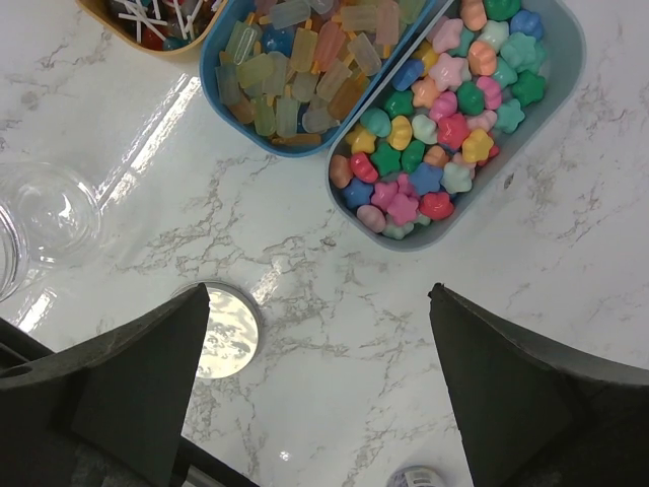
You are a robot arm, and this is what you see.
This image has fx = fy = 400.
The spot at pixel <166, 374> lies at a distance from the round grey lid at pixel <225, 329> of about 223 mm.
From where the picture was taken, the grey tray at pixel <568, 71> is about 264 mm away.
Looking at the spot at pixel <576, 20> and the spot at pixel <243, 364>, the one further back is the spot at pixel <243, 364>.
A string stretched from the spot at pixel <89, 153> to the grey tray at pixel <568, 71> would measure 349 mm.
